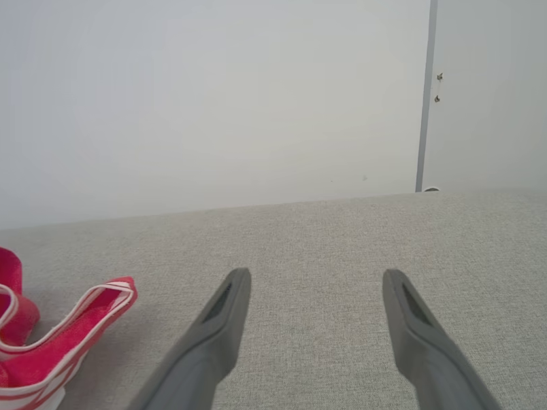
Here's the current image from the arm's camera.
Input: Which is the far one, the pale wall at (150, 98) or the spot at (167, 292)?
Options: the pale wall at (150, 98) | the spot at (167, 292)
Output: the pale wall at (150, 98)
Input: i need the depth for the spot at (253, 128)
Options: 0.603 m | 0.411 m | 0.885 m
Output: 0.603 m
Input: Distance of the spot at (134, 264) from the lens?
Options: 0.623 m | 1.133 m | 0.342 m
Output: 0.342 m
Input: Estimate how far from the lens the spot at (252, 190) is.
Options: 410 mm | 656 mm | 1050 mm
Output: 656 mm
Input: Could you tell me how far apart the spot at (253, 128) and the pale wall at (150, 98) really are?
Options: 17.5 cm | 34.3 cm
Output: 17.5 cm
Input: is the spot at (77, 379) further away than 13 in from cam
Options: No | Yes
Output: No
